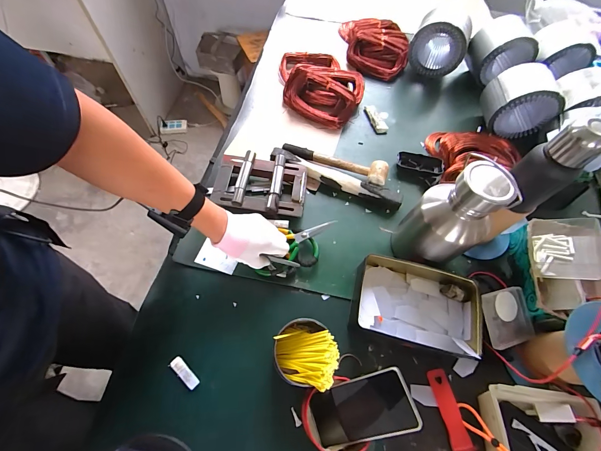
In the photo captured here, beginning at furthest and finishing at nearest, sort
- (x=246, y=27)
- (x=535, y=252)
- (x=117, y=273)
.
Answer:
1. (x=246, y=27)
2. (x=117, y=273)
3. (x=535, y=252)

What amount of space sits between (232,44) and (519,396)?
183.5 centimetres

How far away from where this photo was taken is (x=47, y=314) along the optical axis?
433 millimetres

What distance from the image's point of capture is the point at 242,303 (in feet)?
1.790

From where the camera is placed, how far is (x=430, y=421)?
483 millimetres

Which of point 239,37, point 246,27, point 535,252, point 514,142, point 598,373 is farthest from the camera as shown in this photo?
point 246,27

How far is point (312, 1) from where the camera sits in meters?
1.172

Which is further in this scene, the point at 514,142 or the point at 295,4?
the point at 295,4

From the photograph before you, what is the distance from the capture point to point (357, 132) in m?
0.784

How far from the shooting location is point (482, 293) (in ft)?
1.751

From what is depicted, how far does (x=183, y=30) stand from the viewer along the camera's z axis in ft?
5.748

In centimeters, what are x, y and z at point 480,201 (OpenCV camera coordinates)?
(26.6, -3.6, 42.5)

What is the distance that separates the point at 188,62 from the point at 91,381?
183.4cm

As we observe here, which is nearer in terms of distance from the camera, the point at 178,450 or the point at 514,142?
the point at 178,450

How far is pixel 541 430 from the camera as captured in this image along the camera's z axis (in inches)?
18.53

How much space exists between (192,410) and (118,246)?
4.038ft

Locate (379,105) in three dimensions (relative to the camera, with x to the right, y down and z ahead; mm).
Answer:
(231, -349, 836)

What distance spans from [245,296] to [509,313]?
50.3 cm

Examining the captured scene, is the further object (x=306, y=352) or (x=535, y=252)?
(x=535, y=252)

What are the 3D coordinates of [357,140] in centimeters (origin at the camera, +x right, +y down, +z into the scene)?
(15.1, -22.7, 76.7)

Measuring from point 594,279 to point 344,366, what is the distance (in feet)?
1.536

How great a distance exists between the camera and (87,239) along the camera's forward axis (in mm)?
1438

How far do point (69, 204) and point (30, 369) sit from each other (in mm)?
1340
